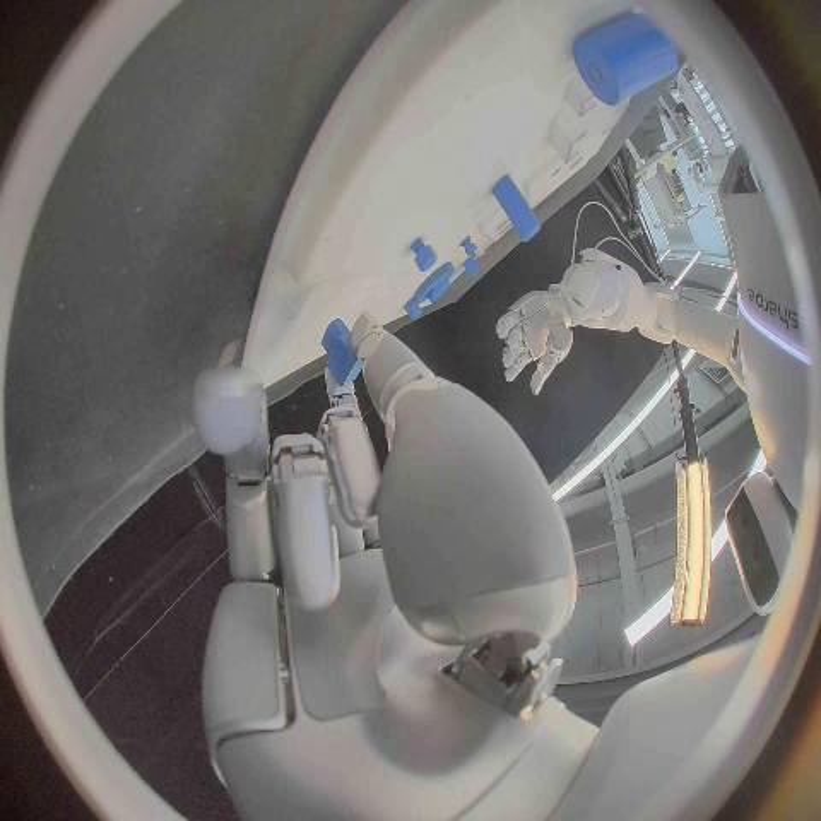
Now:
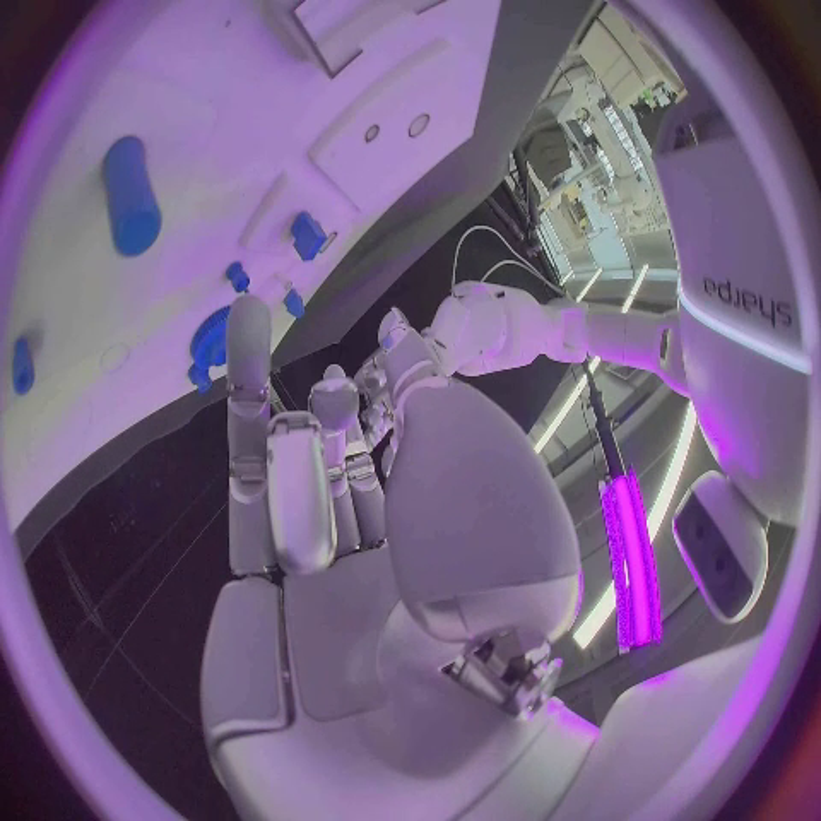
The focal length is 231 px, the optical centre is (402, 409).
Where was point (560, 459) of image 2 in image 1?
[642, 456]
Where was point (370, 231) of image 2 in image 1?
hidden
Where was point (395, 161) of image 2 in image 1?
[553, 179]
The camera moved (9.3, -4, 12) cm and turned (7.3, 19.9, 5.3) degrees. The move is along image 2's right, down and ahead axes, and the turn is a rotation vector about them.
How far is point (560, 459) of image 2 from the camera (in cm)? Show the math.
In image 1: (642, 456)
Lens distortion: too large to triangulate
Depth ≈ 301.7 cm
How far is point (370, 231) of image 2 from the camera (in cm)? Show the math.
In image 1: hidden, so can't triangulate
Depth ≈ 26.4 cm
